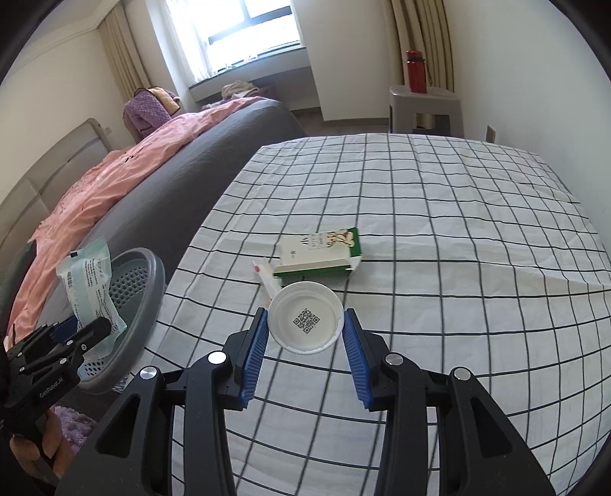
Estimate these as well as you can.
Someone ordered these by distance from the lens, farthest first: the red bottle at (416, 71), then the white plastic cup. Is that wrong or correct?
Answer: correct
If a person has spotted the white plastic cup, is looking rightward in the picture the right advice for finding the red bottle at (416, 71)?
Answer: yes
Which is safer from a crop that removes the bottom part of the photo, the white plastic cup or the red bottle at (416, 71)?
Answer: the red bottle
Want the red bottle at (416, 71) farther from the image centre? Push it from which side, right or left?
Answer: left
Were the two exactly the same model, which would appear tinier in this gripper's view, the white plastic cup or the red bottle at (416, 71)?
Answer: the red bottle
